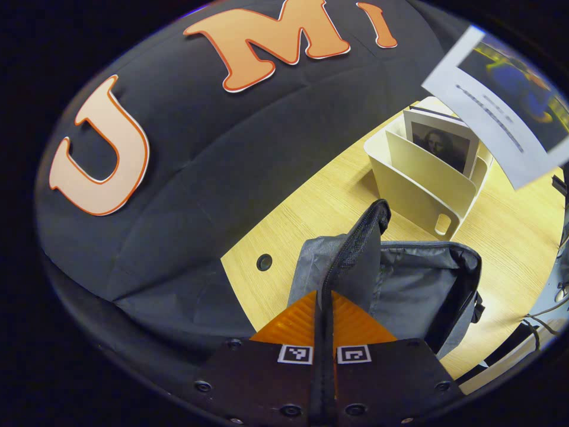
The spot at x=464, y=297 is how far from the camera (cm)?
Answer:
20.0 cm
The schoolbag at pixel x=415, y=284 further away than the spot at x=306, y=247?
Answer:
no
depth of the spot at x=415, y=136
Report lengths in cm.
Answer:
30.5 cm
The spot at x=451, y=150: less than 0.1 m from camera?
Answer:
no
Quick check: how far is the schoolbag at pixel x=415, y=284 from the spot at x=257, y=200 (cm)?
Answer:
49.1 cm
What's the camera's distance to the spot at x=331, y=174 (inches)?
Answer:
24.1 in
